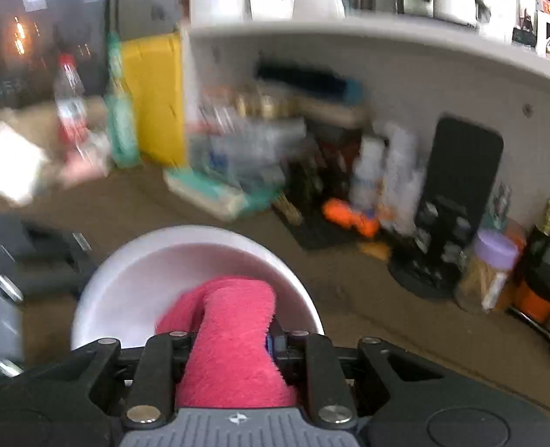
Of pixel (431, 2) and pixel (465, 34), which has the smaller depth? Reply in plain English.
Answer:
Should be pixel (465, 34).
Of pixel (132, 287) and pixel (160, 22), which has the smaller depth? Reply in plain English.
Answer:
Should be pixel (132, 287).
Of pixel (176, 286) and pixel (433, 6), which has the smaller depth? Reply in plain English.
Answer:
Should be pixel (176, 286).
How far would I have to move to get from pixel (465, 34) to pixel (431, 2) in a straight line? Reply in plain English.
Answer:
I'd say 256.6 cm.
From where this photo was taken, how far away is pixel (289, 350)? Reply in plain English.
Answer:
8.9 cm or so.
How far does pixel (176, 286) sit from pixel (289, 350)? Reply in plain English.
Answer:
Estimated: 7.0 cm.
